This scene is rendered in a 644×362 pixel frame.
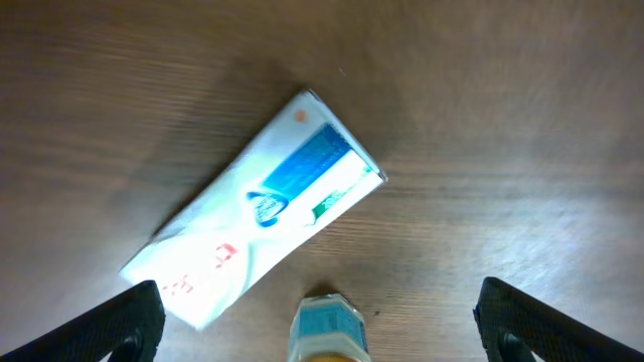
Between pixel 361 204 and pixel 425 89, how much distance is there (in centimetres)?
6.6

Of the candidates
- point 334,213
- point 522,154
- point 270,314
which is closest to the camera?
point 334,213

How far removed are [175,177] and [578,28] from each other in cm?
20.6

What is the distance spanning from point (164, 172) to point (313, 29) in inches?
4.07

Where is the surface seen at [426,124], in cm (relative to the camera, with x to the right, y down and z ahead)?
(5.1, -2.8, 16.1)

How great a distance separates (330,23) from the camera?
146mm

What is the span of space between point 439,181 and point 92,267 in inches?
7.99

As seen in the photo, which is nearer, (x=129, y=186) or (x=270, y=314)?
(x=129, y=186)

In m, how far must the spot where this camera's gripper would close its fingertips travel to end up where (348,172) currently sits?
0.057

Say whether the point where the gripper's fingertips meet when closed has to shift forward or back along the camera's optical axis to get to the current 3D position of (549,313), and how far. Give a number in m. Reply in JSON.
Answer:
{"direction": "back", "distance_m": 0.025}

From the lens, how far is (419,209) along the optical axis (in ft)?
0.578

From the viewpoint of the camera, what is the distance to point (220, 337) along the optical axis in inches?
8.12

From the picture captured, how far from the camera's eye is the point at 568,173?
17.0 cm

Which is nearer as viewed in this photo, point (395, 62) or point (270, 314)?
point (395, 62)

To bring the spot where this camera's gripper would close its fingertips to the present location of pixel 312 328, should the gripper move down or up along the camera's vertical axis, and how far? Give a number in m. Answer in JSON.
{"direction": "down", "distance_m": 0.042}

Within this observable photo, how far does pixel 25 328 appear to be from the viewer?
20.4 cm

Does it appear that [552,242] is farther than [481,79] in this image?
Yes

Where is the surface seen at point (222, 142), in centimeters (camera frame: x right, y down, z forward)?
(-5.0, -2.0, 16.4)

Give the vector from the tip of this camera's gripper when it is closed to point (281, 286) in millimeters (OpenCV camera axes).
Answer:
(-24, 28, 98)

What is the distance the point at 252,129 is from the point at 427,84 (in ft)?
0.286

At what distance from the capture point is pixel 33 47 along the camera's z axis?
149mm

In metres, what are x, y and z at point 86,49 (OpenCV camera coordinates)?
(-0.110, -0.061, 0.150)

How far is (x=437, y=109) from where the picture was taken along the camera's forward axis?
0.159 m

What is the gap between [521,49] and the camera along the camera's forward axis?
0.150 m

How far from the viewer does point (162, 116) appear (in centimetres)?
16.0

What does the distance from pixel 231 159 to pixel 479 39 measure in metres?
0.131

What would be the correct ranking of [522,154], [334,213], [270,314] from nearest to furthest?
[334,213]
[522,154]
[270,314]
